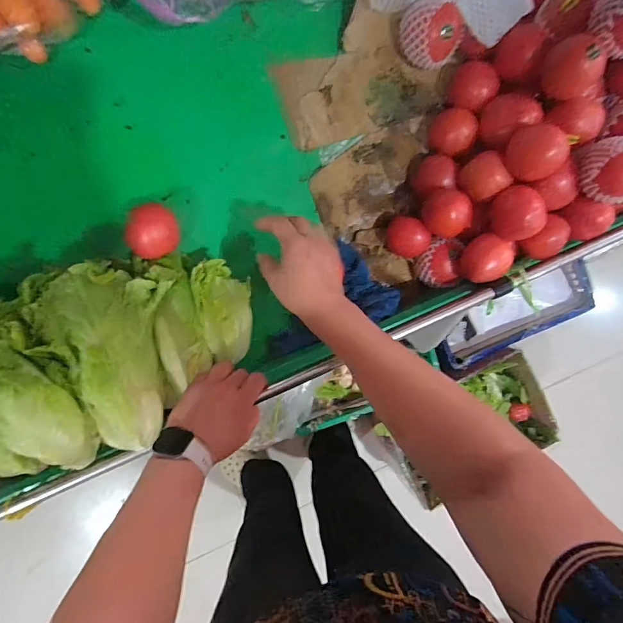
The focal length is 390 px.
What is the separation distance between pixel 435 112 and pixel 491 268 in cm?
25.1

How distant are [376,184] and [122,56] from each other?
37.5cm

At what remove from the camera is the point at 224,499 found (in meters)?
1.250

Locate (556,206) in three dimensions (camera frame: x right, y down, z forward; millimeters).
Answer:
(340, -145, 546)

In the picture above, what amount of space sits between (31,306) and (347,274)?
39.2cm

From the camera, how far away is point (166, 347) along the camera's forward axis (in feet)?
1.624

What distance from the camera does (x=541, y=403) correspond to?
1.144 metres

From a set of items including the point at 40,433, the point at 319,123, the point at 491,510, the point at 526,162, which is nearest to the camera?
the point at 491,510

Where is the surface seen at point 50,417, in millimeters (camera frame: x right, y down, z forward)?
(-285, 116, 431)

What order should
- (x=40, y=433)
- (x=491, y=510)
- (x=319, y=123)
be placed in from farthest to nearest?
(x=319, y=123), (x=40, y=433), (x=491, y=510)

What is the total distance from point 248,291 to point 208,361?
10.9 cm

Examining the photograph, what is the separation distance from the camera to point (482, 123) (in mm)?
556

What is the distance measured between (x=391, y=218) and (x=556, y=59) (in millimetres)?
279

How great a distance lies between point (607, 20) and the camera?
1.495 feet

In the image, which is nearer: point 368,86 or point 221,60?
point 221,60

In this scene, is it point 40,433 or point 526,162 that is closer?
point 40,433

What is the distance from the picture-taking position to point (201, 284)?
0.503 meters

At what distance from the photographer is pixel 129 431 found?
45.0cm

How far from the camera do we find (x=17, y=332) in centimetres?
40.5

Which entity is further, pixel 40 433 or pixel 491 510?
pixel 40 433

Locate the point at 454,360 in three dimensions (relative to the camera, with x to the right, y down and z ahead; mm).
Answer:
(400, 138, 1105)

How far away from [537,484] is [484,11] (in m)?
0.572

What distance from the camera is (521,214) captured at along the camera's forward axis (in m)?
0.515
